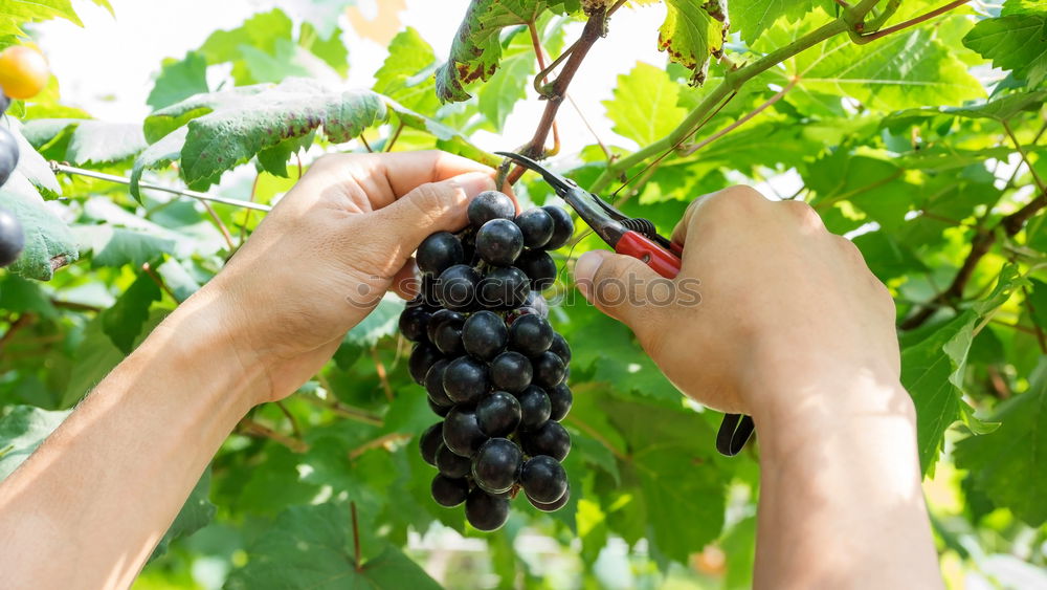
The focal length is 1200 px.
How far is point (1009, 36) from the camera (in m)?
0.613
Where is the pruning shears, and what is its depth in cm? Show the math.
Pixel: (639, 248)
Opposite edges: (511, 152), (752, 433)
Span in the image = √((752 - 511)² + (433 - 152)²) = 370 px
True span ≈ 18.1 cm
Depth = focal length · true span / span in the image = 1200 · 18.1 / 370 = 58.7 cm
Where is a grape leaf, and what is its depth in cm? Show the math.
Pixel: (253, 124)
Opposite edges: (136, 161), (381, 99)
Span in the image = √((381 - 136)² + (161 - 99)²) = 253 px
True span ≈ 12.9 cm
Depth = focal length · true span / span in the image = 1200 · 12.9 / 253 = 61.2 cm
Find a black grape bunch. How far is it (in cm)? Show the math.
Pixel: (491, 361)
Opposite edges: (488, 191), (497, 527)
Span in the image = √((497 - 488)² + (527 - 191)²) = 336 px
True span ≈ 15.8 cm
Depth = focal length · true span / span in the image = 1200 · 15.8 / 336 = 56.4 cm
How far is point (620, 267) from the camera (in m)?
0.569
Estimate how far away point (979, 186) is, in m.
0.810
